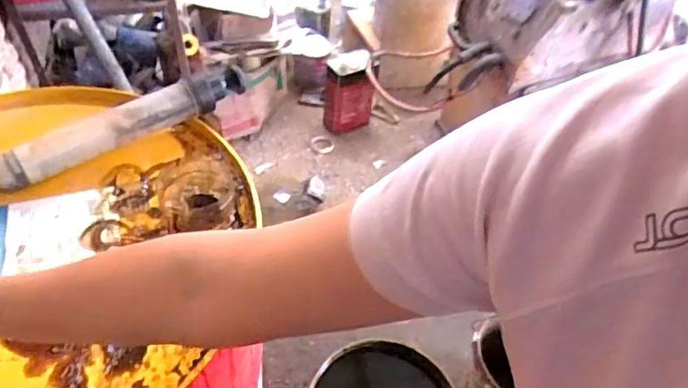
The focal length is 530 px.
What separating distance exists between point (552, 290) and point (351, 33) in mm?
2236

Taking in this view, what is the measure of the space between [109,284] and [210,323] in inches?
3.56

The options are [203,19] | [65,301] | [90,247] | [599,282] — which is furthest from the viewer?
[203,19]

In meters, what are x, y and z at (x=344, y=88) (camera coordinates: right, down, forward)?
(-0.001, -0.400, 2.015)

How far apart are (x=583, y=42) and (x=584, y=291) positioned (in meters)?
1.532

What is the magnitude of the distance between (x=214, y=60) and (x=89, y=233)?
131.5 cm

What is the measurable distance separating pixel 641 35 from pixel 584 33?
0.223 metres

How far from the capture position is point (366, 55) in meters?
1.973

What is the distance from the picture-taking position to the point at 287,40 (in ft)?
6.802

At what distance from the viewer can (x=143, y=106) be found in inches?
29.60

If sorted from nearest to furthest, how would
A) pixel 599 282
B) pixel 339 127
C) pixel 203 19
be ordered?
1. pixel 599 282
2. pixel 203 19
3. pixel 339 127

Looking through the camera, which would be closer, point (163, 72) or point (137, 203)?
point (137, 203)

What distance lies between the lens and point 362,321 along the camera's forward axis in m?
0.337

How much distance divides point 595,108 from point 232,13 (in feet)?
6.133

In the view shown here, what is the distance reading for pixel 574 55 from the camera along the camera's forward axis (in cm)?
158.0

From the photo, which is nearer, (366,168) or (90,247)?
(90,247)

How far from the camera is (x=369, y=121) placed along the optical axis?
2.154 meters

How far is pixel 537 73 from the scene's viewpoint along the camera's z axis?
5.231 feet

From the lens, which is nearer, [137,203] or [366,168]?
[137,203]

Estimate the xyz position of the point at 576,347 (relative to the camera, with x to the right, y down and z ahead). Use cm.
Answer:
(10.4, 6.9, 24.4)

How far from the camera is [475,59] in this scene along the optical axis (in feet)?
5.414

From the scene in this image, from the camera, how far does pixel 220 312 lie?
1.175 ft

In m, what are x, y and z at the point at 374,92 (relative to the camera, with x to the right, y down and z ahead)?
(0.117, -0.397, 2.088)
